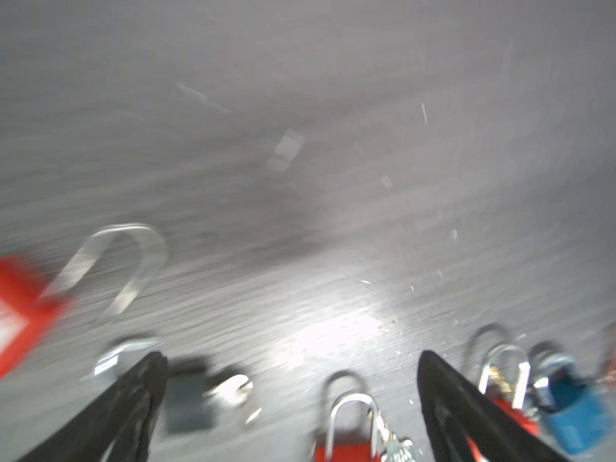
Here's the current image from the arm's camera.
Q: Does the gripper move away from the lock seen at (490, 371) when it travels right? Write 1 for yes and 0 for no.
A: 0
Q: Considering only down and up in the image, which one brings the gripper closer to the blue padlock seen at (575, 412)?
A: down
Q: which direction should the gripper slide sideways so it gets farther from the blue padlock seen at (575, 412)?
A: left
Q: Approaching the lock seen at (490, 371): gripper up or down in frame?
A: down
